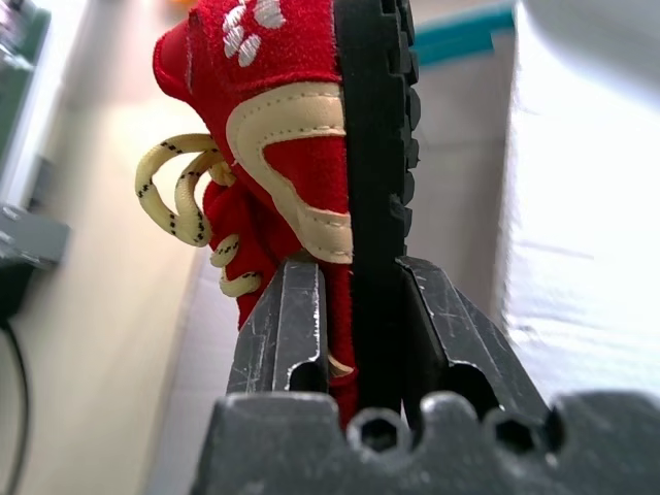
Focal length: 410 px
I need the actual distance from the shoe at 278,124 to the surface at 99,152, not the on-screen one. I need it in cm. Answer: About 28.5 cm.
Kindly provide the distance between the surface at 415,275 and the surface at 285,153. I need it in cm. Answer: About 3.5 cm.
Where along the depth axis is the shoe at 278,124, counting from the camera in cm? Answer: About 7.9 cm.
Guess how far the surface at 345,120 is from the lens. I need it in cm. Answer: About 7.7 cm.
